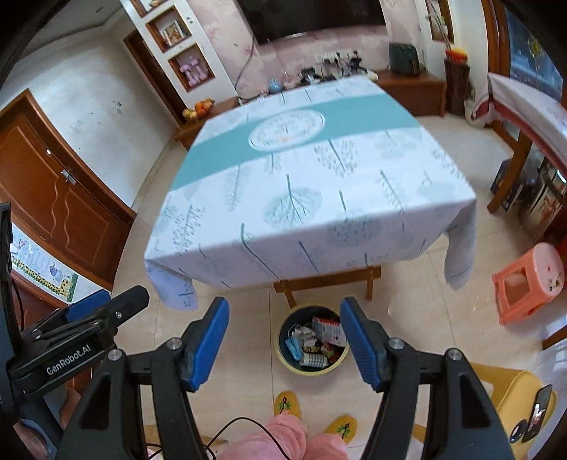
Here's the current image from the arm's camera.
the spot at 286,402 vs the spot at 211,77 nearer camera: The spot at 286,402
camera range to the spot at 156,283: 457mm
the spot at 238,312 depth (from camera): 978mm
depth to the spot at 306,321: 739mm
